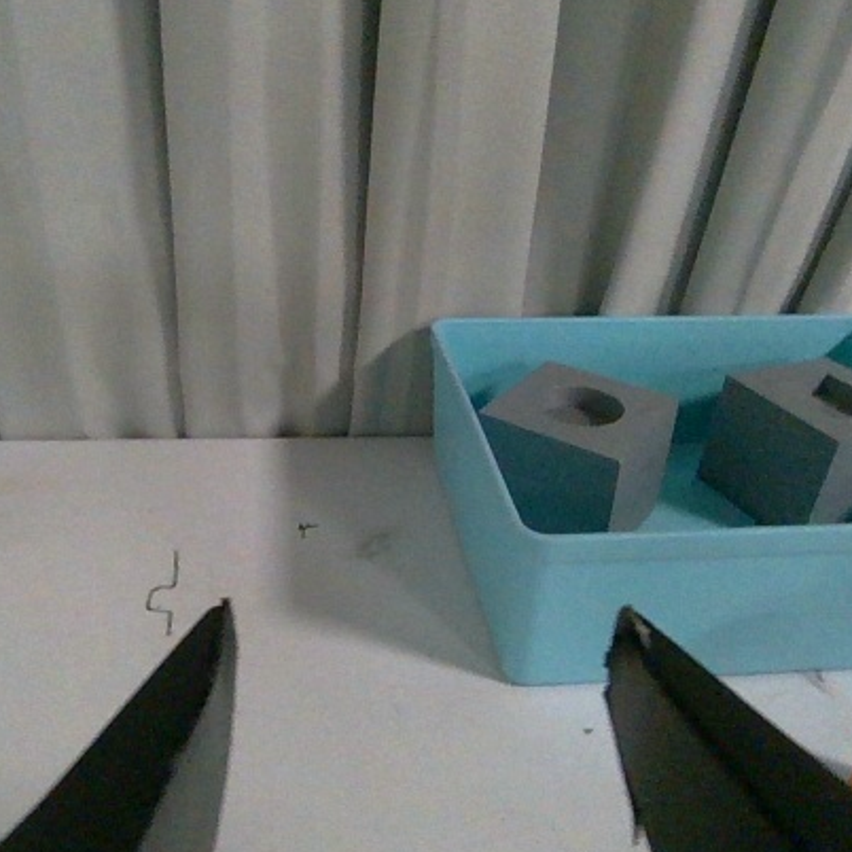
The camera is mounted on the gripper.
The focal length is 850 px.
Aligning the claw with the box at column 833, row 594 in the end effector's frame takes 23.5 centimeters to the right and 19.8 centimeters down.
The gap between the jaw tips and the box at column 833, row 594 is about 38.6 centimeters.
